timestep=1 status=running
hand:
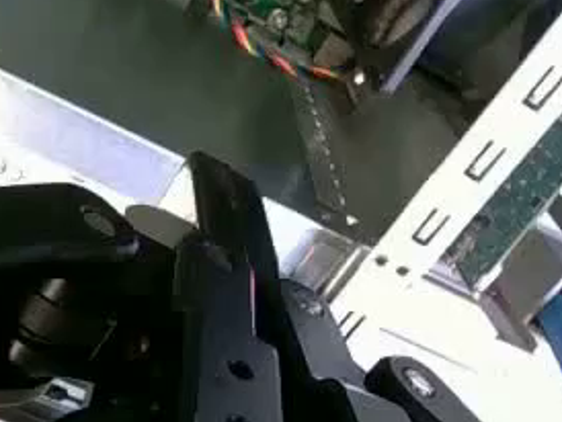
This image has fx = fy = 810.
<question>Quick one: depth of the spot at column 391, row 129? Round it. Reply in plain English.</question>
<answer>It's roughly 0.28 m from the lens.</answer>
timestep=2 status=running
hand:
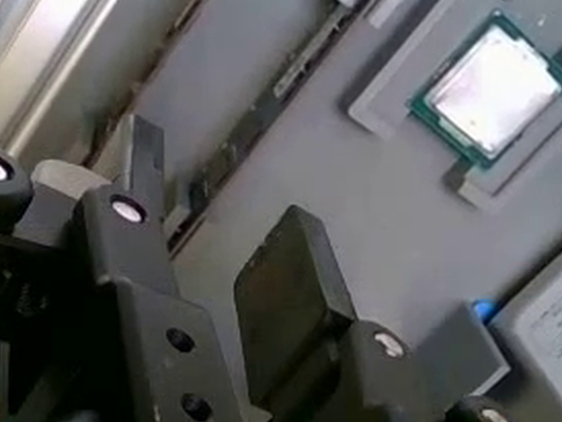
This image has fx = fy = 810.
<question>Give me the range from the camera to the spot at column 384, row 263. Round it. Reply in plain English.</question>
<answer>About 0.29 m.</answer>
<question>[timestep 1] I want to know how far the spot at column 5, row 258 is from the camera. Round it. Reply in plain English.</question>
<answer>About 0.09 m.</answer>
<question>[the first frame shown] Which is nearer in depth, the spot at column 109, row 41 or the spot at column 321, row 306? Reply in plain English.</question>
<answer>I'd say the spot at column 321, row 306.</answer>
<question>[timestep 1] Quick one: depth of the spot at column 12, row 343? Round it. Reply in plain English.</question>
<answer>Depth: 0.10 m.</answer>
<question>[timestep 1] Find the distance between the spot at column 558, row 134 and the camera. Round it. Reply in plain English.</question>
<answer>Roughly 0.33 m from the viewpoint.</answer>
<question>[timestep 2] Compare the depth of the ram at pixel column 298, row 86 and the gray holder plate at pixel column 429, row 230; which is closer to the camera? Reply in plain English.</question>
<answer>The ram.</answer>
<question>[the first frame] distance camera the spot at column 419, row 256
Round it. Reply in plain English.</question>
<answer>0.22 m or so.</answer>
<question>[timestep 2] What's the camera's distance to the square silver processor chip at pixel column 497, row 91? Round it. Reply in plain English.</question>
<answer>Depth: 0.25 m.</answer>
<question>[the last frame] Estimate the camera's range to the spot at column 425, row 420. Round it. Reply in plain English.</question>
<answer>Close to 0.11 m.</answer>
